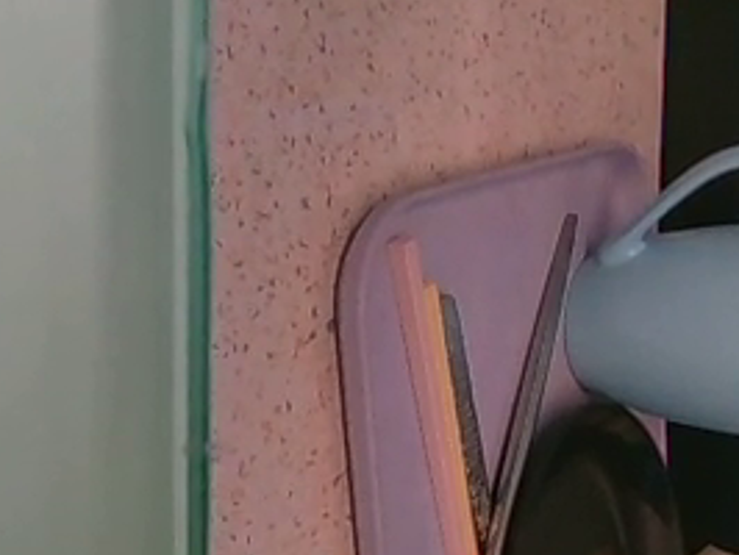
Say whether the spot at pixel (331, 525) is located less than 20 cm from the camera that shot this.
No

What's the camera depth reading for the spot at pixel (348, 475)?
34.0 cm

Ranking the spot at pixel (262, 231) and the spot at pixel (729, 81) by distance from the camera, which comes out farther?
The spot at pixel (729, 81)

how far between the spot at pixel (245, 259) and the spot at pixel (348, 475)
8.3 cm

